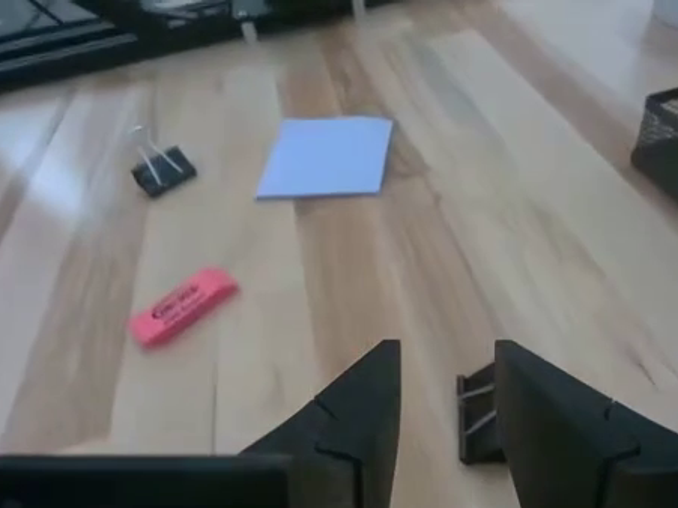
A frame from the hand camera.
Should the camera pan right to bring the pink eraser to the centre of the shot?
no
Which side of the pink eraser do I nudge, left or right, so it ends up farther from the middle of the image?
right
